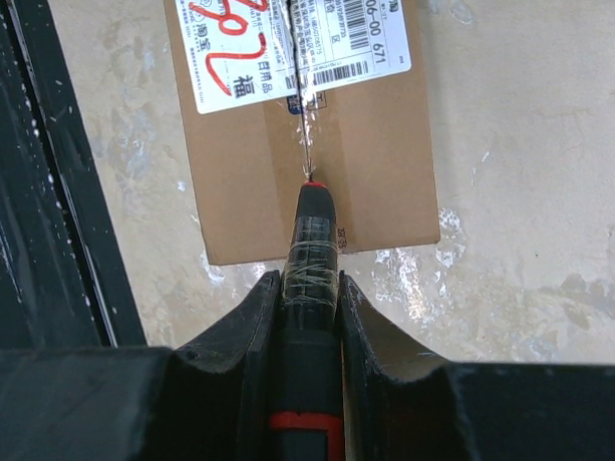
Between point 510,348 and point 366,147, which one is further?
point 510,348

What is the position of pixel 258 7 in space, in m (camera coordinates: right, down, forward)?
(-0.029, -0.131, 0.233)

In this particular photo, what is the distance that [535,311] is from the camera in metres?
0.324

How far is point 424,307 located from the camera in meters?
0.332

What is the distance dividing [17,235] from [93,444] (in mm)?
407

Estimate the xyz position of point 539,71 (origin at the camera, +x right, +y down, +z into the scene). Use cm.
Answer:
(18.2, -12.5, 30.6)

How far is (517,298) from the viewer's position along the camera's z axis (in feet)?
1.063

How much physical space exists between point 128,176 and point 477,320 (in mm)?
324

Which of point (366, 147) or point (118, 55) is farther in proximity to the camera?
point (118, 55)

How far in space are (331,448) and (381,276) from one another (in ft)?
0.835

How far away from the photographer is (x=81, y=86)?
342 mm

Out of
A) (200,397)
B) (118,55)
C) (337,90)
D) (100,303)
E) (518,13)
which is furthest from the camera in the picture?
(100,303)

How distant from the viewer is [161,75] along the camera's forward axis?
335mm

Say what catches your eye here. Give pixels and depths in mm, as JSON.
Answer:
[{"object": "thin blade", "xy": [309, 173], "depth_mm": 237}]

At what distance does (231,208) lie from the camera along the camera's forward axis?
0.244m

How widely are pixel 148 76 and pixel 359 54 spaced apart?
19.9cm

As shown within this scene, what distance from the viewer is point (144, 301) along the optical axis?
0.355m

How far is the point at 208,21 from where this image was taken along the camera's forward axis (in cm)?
23.6
